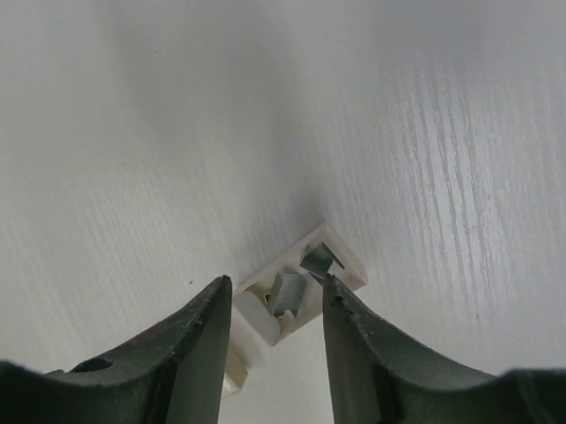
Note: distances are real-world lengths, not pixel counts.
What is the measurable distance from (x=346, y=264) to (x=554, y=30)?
119 millimetres

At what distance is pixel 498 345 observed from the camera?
18.3 cm

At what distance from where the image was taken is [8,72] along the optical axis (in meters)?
0.18

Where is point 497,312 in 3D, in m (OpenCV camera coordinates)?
(0.095, 0.045, 0.180)

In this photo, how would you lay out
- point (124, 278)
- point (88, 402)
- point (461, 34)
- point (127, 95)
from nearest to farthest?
1. point (88, 402)
2. point (461, 34)
3. point (127, 95)
4. point (124, 278)

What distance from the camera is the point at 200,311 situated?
0.10m

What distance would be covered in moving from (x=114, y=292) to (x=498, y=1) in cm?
20.6

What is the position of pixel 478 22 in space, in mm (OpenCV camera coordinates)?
(73, -71, 156)

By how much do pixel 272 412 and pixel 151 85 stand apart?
6.54 inches

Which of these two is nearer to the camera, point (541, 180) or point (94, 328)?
point (541, 180)

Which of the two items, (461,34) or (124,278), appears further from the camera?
(124,278)

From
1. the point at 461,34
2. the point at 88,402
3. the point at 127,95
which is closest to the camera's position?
the point at 88,402

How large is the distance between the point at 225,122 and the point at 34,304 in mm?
137

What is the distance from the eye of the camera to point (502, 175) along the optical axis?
0.547 feet

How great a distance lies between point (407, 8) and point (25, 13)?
0.16m

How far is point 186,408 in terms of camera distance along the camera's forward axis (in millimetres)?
75

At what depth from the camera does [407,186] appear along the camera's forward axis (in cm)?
17.3

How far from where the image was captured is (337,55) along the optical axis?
165 mm

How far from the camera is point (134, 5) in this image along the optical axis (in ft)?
0.56

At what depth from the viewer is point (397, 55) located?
0.16m

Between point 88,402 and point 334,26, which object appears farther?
point 334,26

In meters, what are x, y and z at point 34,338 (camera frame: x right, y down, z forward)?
(-0.131, 0.066, 0.214)
